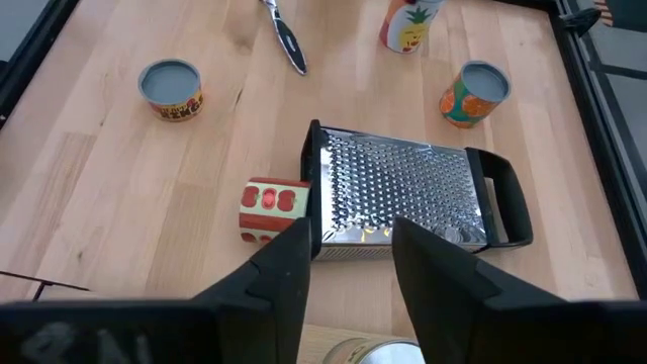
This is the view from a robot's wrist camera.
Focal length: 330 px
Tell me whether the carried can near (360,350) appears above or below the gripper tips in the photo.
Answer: below
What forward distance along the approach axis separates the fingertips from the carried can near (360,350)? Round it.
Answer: ~5 centimetres
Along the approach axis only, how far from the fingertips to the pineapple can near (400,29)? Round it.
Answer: ~39 centimetres
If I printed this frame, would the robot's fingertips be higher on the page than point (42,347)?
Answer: yes
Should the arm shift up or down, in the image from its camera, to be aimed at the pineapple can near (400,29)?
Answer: up
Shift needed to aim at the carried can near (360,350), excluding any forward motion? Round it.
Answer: 1 centimetre to the right, 11 centimetres down
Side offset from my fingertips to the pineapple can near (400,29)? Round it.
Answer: 9 centimetres to the right
